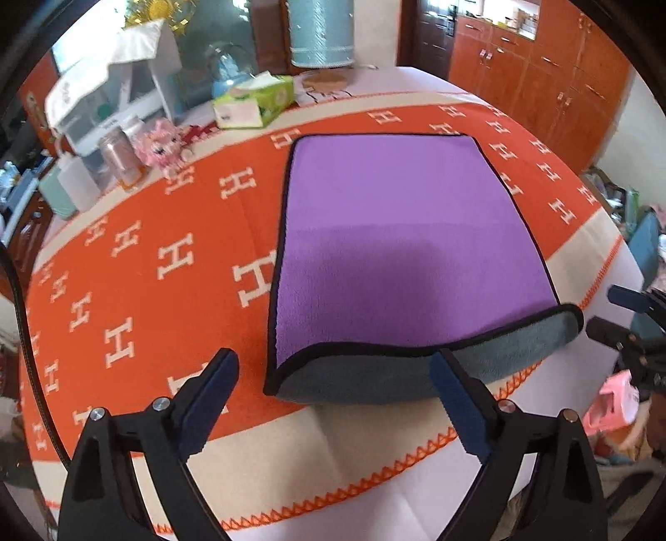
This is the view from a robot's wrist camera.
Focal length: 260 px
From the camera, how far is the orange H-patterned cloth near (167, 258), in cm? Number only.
23.9
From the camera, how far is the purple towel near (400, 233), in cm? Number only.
23.7
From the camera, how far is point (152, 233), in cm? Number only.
26.0
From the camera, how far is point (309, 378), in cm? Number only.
15.4
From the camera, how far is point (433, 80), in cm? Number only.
51.1
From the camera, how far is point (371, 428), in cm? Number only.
16.2
